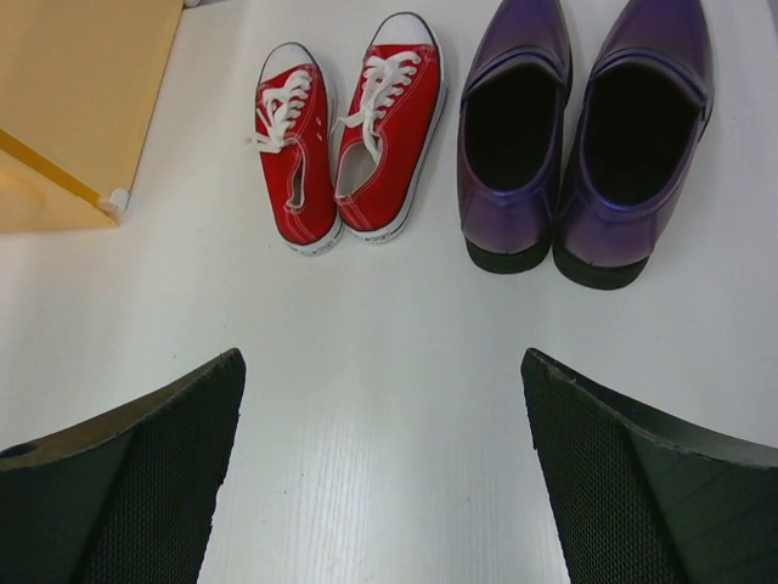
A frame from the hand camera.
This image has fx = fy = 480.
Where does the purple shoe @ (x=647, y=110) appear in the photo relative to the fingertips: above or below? above
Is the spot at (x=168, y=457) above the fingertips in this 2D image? no
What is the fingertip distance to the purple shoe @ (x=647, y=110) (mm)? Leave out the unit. 302
